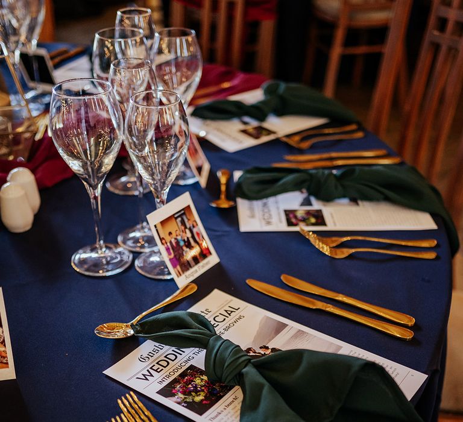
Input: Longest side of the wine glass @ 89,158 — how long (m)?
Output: 0.204m
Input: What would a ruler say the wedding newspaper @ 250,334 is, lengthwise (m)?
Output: 0.311m
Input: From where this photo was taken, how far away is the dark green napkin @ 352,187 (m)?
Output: 1.090m
